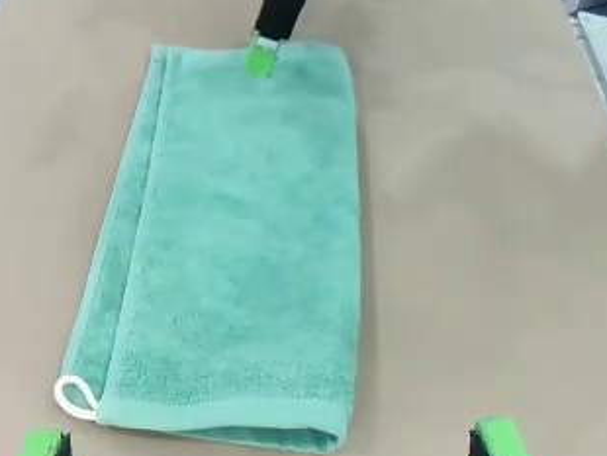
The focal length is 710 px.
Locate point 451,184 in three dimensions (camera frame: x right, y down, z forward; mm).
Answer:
(116, -34, 549)

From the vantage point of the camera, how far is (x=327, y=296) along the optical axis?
462 millimetres

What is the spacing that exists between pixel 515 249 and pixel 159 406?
285mm

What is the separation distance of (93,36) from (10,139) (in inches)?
5.59

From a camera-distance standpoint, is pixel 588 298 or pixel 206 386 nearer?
pixel 206 386

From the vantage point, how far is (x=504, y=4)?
72.6 cm

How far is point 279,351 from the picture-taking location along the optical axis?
1.441 ft

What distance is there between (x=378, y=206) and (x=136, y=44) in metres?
0.266

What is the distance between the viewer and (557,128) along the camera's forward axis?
2.003 ft

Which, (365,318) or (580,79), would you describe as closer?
(365,318)

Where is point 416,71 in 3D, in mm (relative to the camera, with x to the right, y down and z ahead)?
(103, -142, 630)

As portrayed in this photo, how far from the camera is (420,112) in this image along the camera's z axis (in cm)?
59.7

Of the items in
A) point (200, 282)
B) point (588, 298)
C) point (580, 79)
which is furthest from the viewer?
point (580, 79)

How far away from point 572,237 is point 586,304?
0.061m

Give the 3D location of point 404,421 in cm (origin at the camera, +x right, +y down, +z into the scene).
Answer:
(6.3, 11.9, 42.3)

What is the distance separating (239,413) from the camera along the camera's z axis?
399 mm

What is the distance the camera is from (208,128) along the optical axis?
55.0 cm

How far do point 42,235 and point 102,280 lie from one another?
0.062m

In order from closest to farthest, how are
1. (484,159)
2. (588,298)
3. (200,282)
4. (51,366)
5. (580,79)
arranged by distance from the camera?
(51,366) → (200,282) → (588,298) → (484,159) → (580,79)

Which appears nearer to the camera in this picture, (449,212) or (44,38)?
(449,212)

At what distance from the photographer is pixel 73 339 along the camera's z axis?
422mm

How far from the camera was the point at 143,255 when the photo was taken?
1.531ft

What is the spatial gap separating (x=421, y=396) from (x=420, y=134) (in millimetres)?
235
